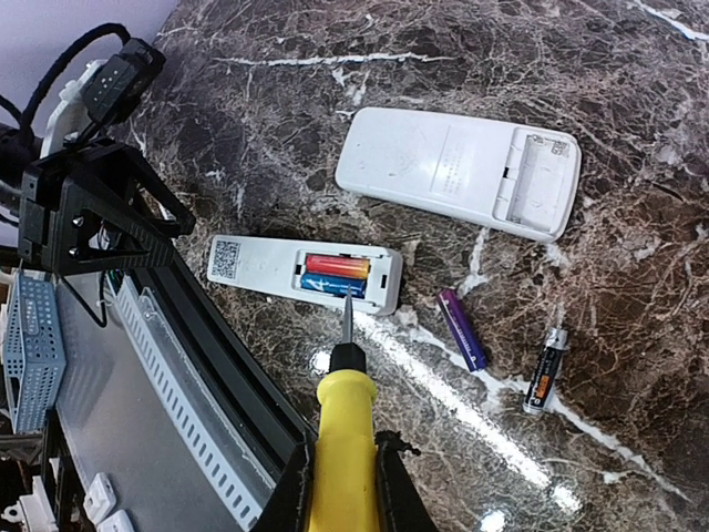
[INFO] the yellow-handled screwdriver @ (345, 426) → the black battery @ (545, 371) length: 10.7 cm
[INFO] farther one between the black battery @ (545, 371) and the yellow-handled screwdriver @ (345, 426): the black battery
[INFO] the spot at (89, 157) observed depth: 19.6 cm
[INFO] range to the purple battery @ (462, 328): 17.6 cm
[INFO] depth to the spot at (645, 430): 12.6 cm
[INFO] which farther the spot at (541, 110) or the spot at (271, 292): the spot at (271, 292)
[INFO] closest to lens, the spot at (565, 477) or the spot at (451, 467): the spot at (565, 477)
